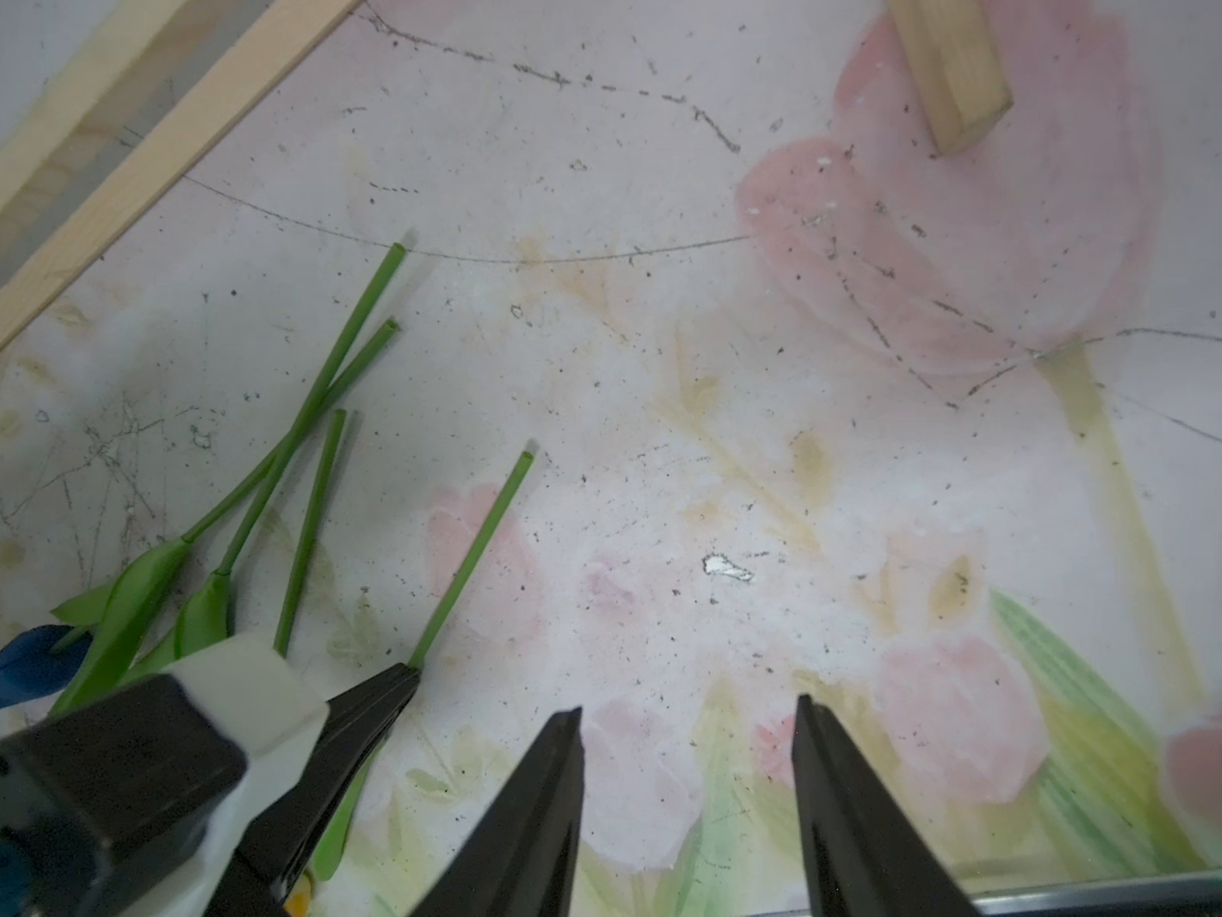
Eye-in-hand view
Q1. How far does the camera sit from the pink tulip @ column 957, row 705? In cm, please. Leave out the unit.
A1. 17.6

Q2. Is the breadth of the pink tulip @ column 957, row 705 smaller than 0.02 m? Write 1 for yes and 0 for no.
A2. 0

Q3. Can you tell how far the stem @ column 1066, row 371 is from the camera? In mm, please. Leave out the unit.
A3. 150

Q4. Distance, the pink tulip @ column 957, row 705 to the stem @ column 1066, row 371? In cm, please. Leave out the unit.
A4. 10.7

